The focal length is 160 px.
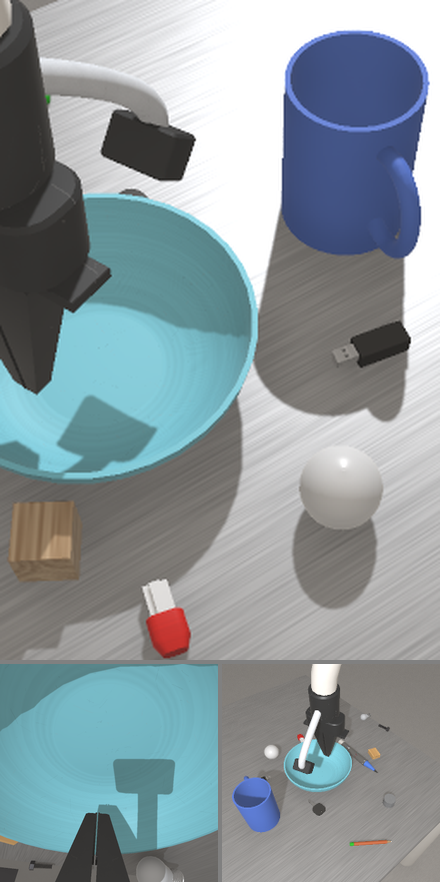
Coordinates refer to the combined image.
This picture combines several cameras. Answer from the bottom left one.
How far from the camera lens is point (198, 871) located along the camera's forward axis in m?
0.342

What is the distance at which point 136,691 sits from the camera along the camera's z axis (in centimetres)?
8.5

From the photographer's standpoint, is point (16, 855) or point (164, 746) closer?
point (164, 746)

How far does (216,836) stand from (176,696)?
216mm

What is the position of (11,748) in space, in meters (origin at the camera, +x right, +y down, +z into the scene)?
(-0.059, -0.015, 0.097)

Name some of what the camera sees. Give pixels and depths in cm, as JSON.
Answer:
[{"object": "bowl", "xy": [104, 750], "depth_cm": 11.1}, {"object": "bulb", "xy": [157, 871], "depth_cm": 23.5}, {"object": "bolt", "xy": [38, 865], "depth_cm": 26.5}]

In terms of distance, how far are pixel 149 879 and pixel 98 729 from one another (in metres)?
0.230

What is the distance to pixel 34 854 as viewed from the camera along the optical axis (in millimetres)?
247

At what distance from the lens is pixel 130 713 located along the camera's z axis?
9.4cm

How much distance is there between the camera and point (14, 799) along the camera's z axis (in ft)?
0.363

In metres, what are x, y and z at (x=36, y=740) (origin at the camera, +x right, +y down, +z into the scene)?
(-0.046, -0.020, 0.102)

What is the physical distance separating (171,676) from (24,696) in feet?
0.238

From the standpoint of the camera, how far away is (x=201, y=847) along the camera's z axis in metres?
0.250

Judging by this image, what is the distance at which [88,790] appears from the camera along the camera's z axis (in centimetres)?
13.6

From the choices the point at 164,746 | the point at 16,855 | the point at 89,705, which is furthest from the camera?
the point at 16,855

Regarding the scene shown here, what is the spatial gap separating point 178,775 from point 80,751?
0.072 m

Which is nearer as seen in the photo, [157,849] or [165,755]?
[165,755]

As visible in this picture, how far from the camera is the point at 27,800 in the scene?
4.59 inches
